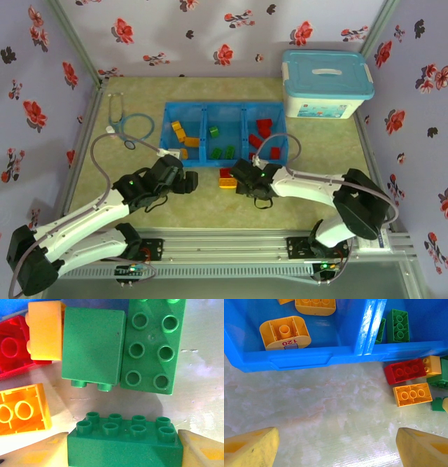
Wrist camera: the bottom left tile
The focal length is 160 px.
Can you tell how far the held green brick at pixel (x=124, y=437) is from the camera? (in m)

0.083m

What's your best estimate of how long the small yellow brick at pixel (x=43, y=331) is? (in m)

0.031m

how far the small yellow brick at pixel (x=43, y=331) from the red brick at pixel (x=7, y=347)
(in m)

0.037m

